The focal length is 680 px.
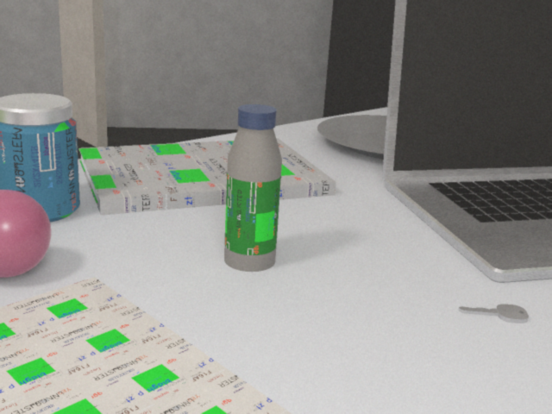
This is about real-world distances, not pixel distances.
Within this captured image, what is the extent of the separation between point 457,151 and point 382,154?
0.348 feet

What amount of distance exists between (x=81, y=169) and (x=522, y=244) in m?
0.47

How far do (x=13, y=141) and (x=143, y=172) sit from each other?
0.536 feet

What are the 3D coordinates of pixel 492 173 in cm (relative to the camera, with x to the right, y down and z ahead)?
(25.4, -3.9, 80.2)

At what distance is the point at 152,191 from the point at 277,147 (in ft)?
0.62

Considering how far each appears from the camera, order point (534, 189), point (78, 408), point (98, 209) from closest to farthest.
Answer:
point (78, 408) → point (98, 209) → point (534, 189)

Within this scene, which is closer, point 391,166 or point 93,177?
point 93,177

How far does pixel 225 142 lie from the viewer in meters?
0.85

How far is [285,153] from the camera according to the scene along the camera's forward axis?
2.689 ft

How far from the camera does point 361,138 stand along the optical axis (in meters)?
0.95

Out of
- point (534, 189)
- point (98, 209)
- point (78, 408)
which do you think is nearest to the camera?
point (78, 408)

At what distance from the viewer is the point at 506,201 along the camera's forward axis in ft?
2.36

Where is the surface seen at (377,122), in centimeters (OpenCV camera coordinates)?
(14.8, -12.3, 100.0)

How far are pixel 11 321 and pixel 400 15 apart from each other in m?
0.49

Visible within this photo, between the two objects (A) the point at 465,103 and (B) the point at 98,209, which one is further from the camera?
(A) the point at 465,103

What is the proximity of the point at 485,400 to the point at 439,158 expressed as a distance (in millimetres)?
402

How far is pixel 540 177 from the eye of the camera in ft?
2.64

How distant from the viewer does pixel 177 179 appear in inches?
28.02

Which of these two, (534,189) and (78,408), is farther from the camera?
(534,189)

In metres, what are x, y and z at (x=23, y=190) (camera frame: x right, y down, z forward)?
(-0.224, -0.015, 0.606)

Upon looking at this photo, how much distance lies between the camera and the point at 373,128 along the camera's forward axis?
3.238 feet

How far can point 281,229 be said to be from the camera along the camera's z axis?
2.117 ft

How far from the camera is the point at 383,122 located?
100.2 centimetres
